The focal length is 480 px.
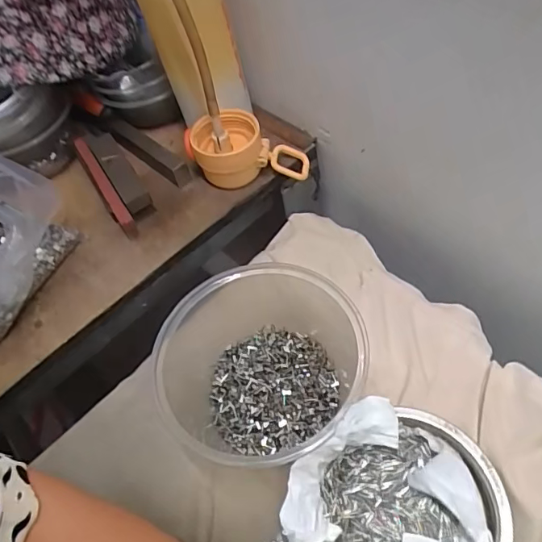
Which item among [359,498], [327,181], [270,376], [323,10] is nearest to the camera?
[323,10]

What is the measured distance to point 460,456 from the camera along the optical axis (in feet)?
1.027

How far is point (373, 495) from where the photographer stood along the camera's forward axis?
32.6 centimetres

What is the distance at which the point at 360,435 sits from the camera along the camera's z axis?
329mm

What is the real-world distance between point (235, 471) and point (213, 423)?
42mm

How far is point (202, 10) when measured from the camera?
15.51 inches

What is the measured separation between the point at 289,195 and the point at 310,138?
61 mm

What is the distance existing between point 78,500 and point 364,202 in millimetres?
375

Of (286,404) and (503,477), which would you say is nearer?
(503,477)

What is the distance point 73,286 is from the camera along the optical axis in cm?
42.6

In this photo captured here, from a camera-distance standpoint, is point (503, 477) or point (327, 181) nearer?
point (503, 477)

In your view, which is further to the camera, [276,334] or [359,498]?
[276,334]

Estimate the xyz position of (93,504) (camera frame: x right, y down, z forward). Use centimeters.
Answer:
(-9.6, 12.6, 25.8)

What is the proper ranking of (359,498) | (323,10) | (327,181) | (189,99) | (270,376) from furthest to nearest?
(327,181) → (189,99) → (270,376) → (359,498) → (323,10)

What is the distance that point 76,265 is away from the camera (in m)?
0.434

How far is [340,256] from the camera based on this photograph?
444 millimetres

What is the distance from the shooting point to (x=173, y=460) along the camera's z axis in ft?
1.168

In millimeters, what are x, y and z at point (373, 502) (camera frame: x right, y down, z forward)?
(69, 156, 323)

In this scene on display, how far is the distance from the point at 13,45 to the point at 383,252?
1.324ft

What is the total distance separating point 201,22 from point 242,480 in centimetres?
36.5

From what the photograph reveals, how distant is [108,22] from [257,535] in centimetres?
47.4

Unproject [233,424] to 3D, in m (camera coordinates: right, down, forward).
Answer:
(-0.028, 0.116, 0.362)

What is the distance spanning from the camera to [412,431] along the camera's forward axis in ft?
1.093
